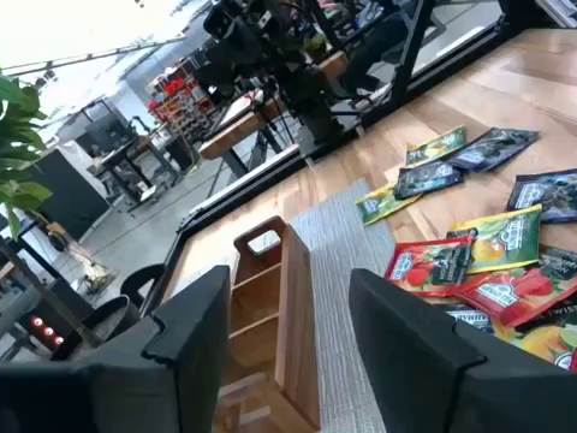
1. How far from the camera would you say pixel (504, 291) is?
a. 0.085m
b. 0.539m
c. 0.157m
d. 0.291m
d
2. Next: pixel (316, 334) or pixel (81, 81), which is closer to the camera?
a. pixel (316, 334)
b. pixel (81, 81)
a
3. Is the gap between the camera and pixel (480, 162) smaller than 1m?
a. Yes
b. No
a
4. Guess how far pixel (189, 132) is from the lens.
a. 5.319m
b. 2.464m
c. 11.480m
a
